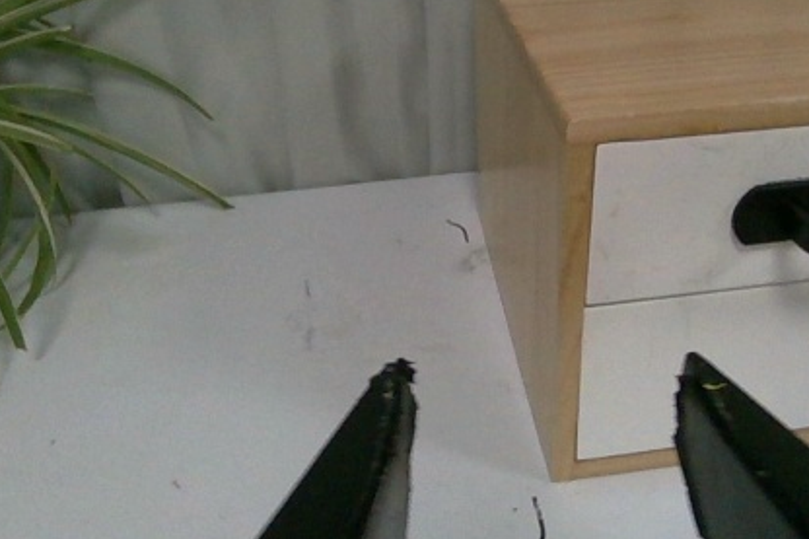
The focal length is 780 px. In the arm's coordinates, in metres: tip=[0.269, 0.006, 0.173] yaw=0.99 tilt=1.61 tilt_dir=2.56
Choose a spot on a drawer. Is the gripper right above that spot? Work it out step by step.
Drawer: at (668, 195)
Spot straight below the gripper: below the image
Error right in the image ~ 0.078 m
Error up in the image ~ 0.191 m
Image right, in the arm's axes = (cos(yaw), sin(yaw)) = (cos(0.99), sin(0.99)) = (0.549, 0.836)
Image up, in the arm's axes = (-sin(yaw), cos(yaw)) = (-0.836, 0.549)
Move = error right * image right + error up * image up = 0.078 * (0.549, 0.836) + 0.191 * (-0.836, 0.549) = (-0.117, 0.170) m
Goal = tip + move = (0.269, 0.006) + (-0.117, 0.170) = (0.152, 0.176) m
Length of the move = sqrt((-0.117)**2 + 0.170**2) = 0.206 m
Lined up (within 0.02 m)? 0.206 >= 0.02, so no
